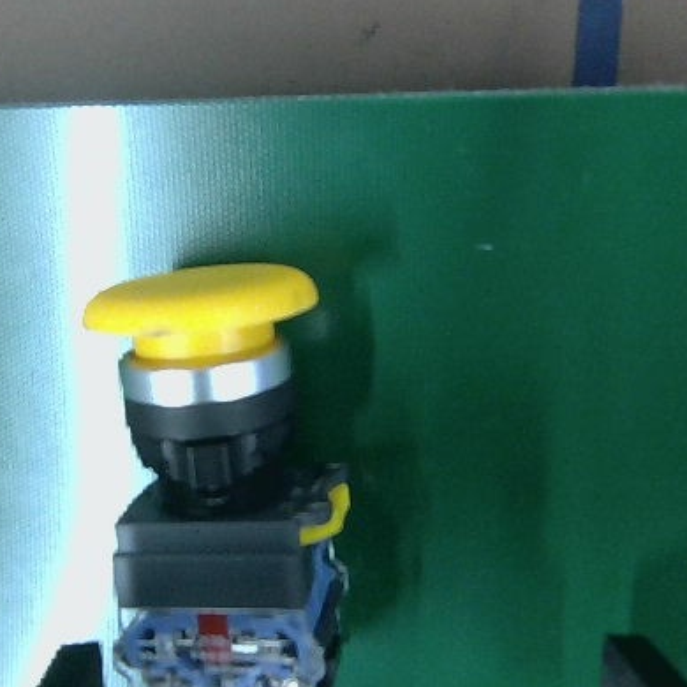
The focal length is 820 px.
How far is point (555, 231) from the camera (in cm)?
14.1
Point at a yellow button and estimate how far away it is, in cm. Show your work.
Location: (206, 314)
Opposite edges: (96, 331), (316, 299)
Size in pixels = √((316 - 96)² + (331 - 299)²) = 222 px
Real size ≈ 3.8 cm
Depth = focal length × real size / size in pixels = 820 × 3.8 / 222 = 14.0 cm
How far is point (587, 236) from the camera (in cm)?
14.0
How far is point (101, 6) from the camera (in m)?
0.219
